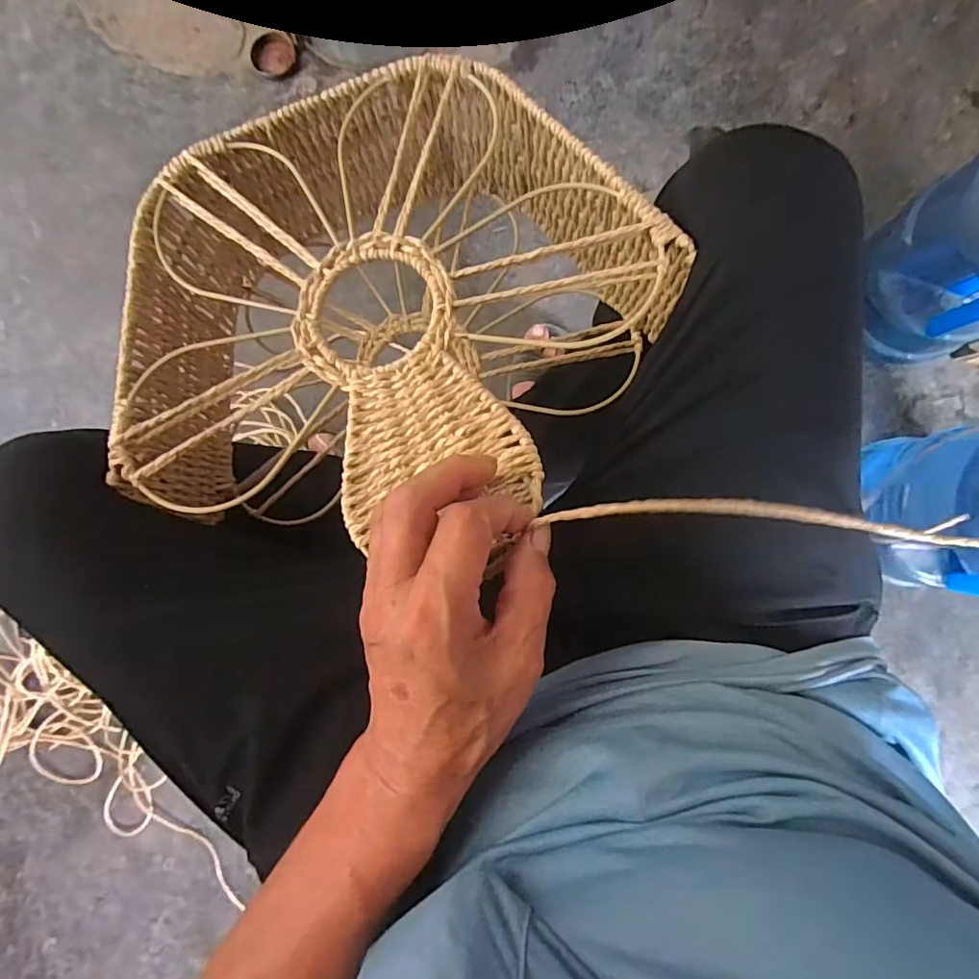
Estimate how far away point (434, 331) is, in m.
0.30
